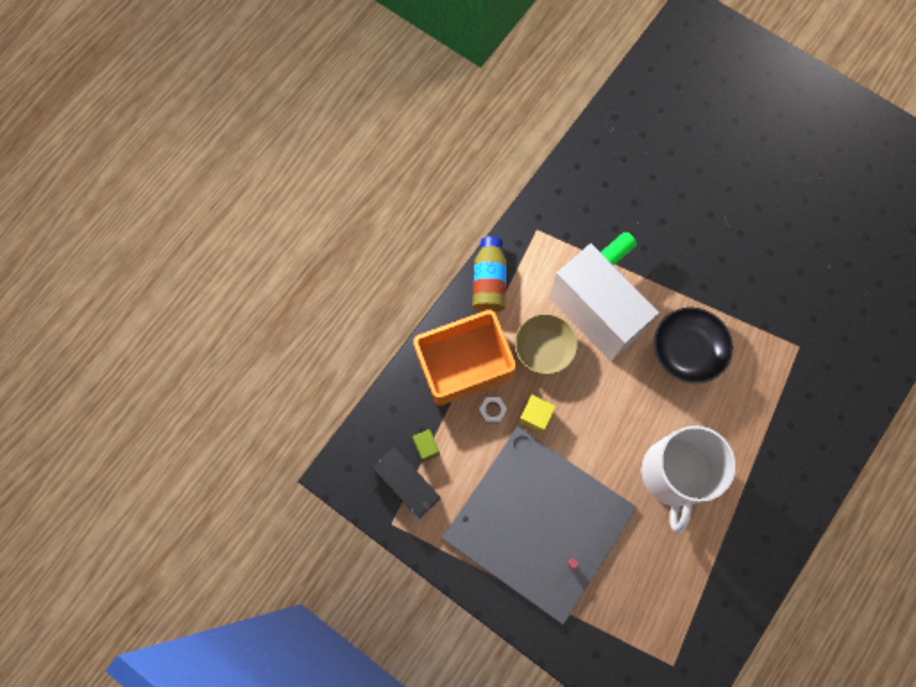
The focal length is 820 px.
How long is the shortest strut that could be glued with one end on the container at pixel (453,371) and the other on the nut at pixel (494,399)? 14 mm
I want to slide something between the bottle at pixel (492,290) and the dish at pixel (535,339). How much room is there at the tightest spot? 34 mm
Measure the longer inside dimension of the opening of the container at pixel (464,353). 103 mm
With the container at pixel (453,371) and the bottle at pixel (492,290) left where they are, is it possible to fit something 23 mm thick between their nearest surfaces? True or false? false
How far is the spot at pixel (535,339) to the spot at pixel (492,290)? 91 mm
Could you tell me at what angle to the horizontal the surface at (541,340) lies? 1 deg
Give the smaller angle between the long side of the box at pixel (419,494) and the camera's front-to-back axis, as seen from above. 42 deg
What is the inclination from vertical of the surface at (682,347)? 90 deg
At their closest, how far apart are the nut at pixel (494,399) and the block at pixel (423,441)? 70 mm
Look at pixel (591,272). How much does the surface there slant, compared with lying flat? 0 deg
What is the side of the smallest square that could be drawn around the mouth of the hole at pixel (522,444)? 23 mm
